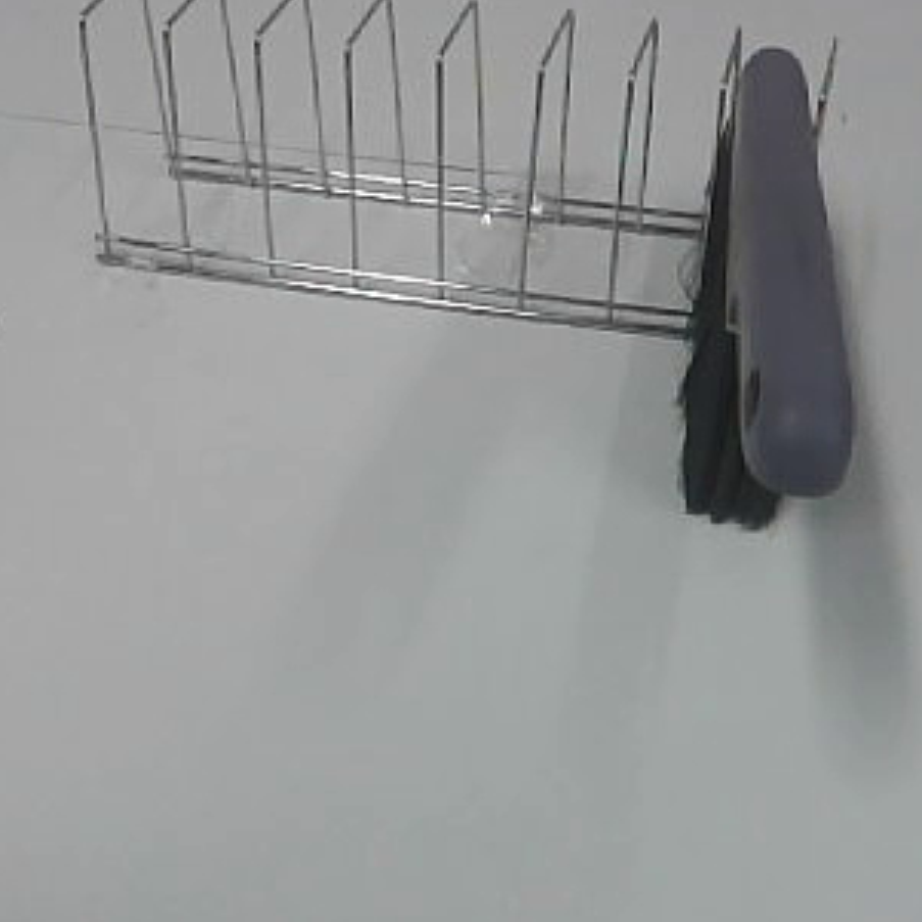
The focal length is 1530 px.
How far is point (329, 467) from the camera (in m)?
0.568
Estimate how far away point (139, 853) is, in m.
0.440
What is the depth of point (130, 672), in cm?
49.0
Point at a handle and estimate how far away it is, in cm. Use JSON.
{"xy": [797, 405], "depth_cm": 38.3}
